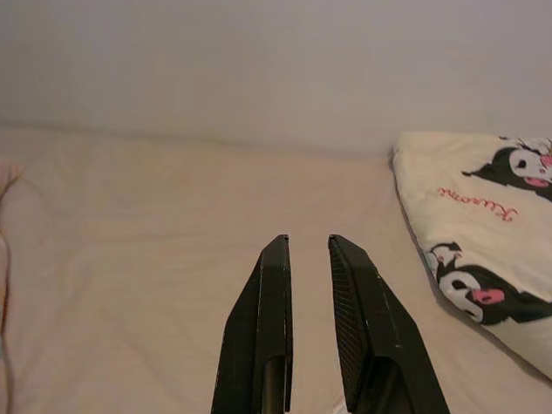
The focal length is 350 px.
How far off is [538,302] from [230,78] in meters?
0.716

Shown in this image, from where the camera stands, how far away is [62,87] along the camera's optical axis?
0.864 m

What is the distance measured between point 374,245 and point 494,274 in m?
0.193

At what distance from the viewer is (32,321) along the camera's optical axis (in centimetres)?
49.1

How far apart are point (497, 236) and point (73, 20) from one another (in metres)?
0.969

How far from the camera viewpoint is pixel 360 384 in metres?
0.073

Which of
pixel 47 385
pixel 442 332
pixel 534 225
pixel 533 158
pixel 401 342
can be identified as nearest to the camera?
pixel 401 342

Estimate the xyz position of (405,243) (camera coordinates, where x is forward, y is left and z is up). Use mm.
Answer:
(650, -238, -67)

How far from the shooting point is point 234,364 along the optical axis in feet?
0.219

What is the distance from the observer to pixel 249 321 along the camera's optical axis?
7.6 cm

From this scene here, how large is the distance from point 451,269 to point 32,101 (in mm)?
1017

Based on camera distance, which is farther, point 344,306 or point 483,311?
point 483,311

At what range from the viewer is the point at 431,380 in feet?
0.206

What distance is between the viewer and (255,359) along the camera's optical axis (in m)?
0.066

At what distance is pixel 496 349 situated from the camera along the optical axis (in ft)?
1.590

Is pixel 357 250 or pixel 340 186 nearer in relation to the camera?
pixel 357 250

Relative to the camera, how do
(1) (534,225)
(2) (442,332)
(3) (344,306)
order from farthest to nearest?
(1) (534,225), (2) (442,332), (3) (344,306)

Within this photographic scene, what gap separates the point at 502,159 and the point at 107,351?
838 mm

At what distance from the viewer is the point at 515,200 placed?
2.255 feet

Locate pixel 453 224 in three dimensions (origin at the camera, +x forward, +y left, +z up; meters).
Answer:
(0.624, -0.314, -0.031)

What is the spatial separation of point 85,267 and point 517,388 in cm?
63.7

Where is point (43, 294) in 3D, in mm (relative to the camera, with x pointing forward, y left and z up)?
(527, 347, -130)

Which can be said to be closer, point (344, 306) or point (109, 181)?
point (344, 306)
